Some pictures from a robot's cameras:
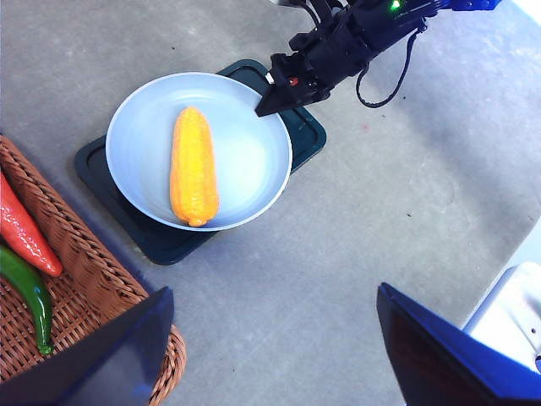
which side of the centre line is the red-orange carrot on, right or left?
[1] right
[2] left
2
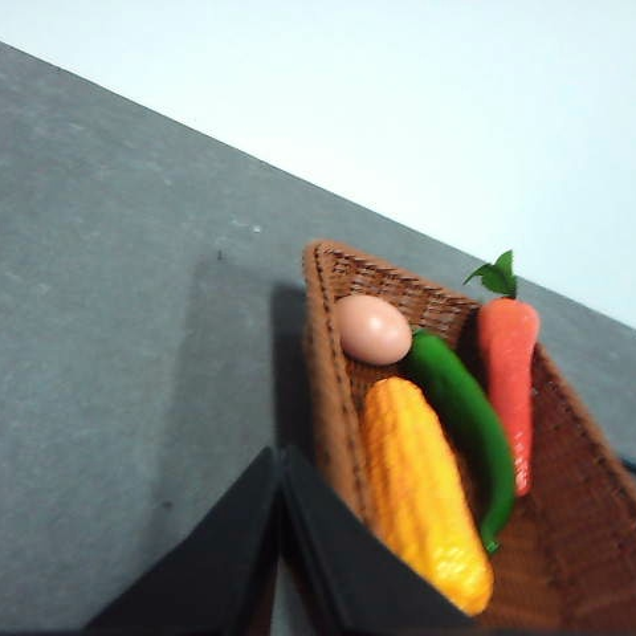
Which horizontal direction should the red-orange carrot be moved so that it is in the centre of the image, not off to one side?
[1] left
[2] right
1
